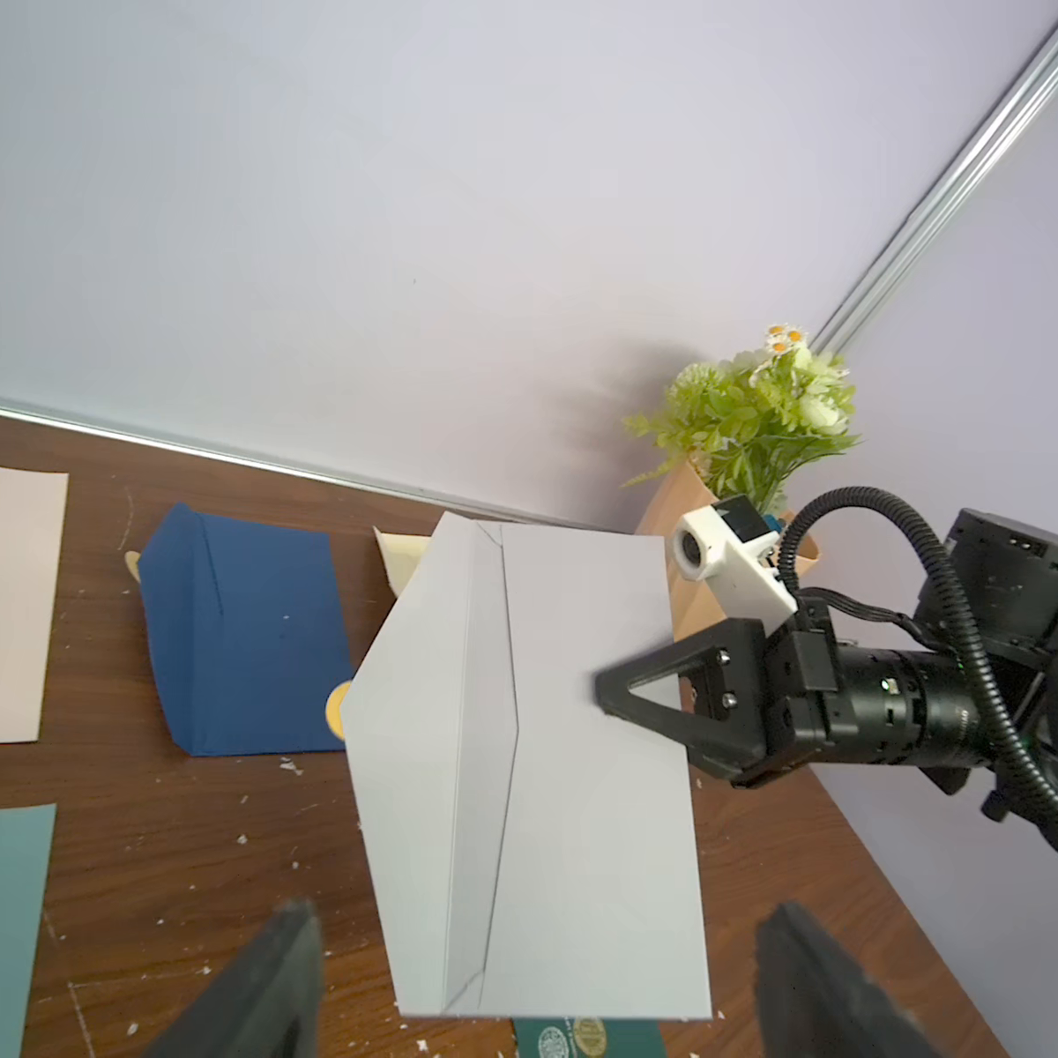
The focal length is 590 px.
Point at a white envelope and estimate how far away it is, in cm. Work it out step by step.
Location: (525, 802)
Opposite edges: (354, 788), (684, 755)
Size in pixels = √((684 - 354)² + (788 - 755)²) = 332 px
Physical size ≈ 15.1 cm
Depth = focal length · physical size / size in pixels = 590 · 15.1 / 332 = 26.8 cm
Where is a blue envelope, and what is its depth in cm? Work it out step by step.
Location: (236, 582)
Opposite edges: (148, 635), (343, 621)
Size in pixels = √((343 - 148)² + (635 - 621)²) = 196 px
Physical size ≈ 14.0 cm
Depth = focal length · physical size / size in pixels = 590 · 14.0 / 196 = 42.1 cm
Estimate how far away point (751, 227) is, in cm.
63.4
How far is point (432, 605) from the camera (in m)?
0.28
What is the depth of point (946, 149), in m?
0.66
